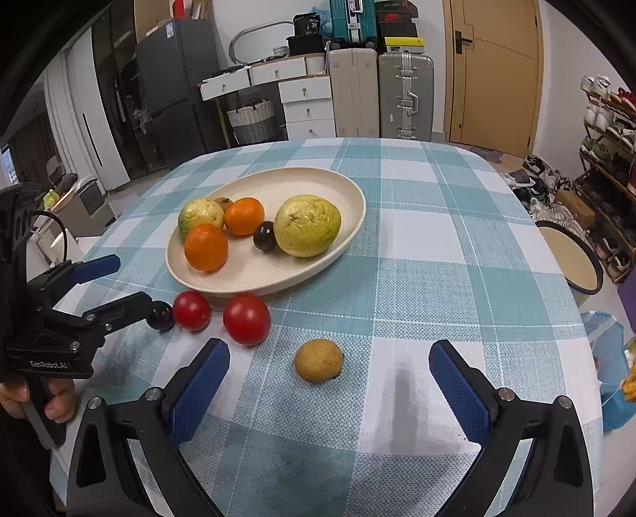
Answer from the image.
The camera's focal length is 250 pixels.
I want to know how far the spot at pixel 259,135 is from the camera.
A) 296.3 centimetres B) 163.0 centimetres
B
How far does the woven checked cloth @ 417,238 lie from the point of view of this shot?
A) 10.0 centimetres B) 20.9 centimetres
B
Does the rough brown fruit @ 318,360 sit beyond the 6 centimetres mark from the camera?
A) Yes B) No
A
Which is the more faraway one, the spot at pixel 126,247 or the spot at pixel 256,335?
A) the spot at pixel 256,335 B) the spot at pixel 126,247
B
